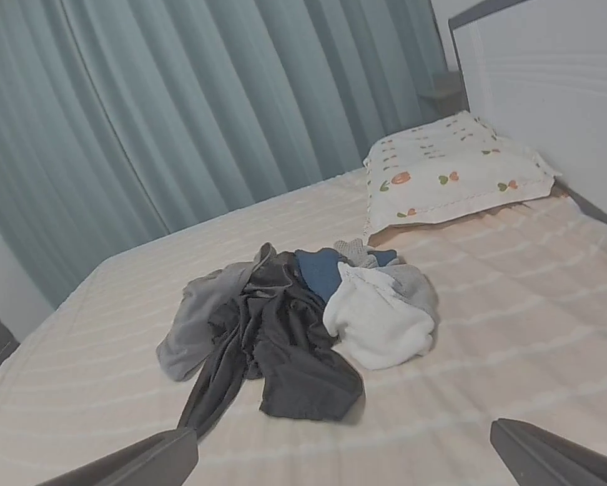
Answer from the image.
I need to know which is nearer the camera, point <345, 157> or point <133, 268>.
point <133, 268>

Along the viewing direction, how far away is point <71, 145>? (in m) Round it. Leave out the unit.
1.7

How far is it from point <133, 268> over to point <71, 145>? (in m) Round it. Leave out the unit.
1.1

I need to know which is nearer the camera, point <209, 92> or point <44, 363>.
point <44, 363>

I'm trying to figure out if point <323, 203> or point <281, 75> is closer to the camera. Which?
point <323, 203>

